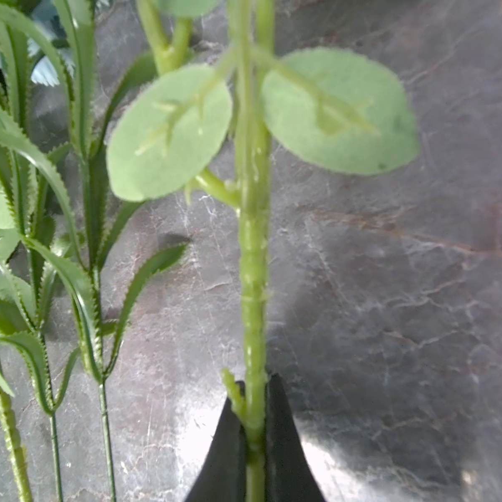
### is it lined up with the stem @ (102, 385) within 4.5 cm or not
No

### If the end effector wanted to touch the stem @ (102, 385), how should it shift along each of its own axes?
6.8 cm to the left, 2.3 cm down and 2.4 cm forward

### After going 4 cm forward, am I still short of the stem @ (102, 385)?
No

